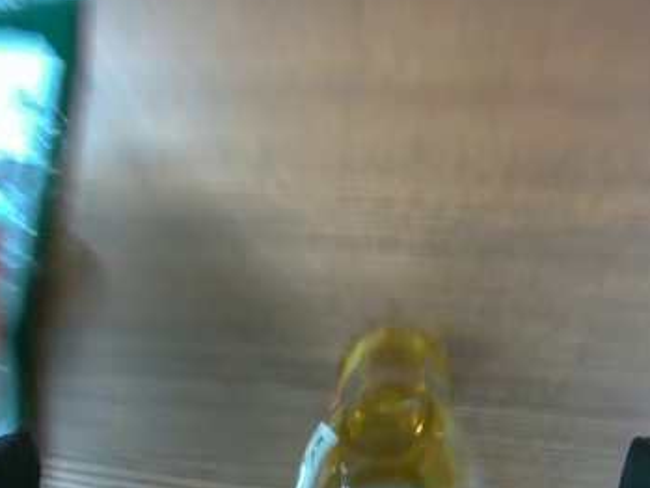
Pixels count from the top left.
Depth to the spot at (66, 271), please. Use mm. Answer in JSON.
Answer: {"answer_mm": 290}
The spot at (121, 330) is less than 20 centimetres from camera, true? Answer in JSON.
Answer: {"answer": false}
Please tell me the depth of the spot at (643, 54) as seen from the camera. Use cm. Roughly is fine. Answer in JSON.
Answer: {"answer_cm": 26}
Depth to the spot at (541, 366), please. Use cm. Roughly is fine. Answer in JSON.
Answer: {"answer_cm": 26}
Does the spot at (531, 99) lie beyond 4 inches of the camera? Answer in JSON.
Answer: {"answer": true}
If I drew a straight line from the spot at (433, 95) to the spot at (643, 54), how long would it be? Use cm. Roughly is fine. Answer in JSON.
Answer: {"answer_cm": 9}
